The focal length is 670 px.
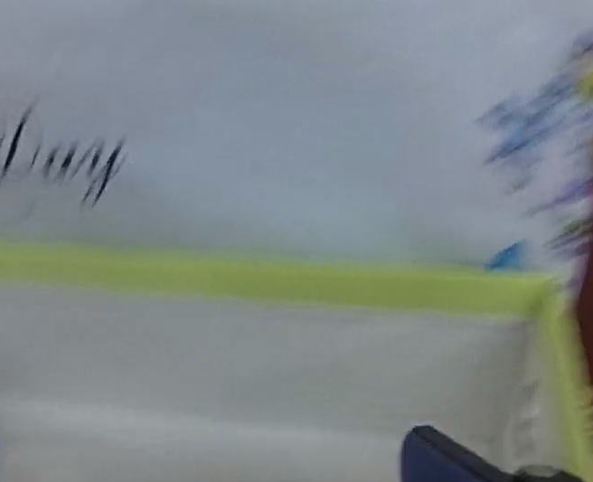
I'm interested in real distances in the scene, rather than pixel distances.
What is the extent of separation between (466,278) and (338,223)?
47 mm

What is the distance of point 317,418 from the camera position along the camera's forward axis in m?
0.258

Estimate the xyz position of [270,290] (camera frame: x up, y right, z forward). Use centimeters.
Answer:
(-1.7, -0.9, 22.8)

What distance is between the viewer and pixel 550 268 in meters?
0.223

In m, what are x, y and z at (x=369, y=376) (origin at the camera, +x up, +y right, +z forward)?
(-0.049, 0.027, 0.244)

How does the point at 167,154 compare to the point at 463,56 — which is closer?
the point at 463,56

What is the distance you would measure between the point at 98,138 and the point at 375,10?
97 millimetres

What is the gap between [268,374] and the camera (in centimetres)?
24.8

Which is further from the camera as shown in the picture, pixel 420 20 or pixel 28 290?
pixel 28 290

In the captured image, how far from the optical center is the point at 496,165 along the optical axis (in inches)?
8.10

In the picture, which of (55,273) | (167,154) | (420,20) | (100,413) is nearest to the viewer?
(420,20)

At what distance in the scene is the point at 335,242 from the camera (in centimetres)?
22.5

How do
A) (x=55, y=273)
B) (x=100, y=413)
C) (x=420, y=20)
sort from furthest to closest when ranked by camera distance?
1. (x=100, y=413)
2. (x=55, y=273)
3. (x=420, y=20)

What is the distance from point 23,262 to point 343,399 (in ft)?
0.431

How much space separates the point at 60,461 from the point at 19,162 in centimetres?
12.4

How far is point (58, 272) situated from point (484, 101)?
0.520 ft

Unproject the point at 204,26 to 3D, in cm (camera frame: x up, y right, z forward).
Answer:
(6.3, -2.6, 18.9)

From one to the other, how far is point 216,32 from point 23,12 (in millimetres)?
61

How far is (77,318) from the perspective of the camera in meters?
0.246

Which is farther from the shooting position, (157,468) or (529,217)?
(157,468)

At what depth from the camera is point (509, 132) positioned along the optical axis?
20.0cm

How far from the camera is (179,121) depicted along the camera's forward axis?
206 mm

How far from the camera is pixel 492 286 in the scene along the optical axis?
21.9 centimetres
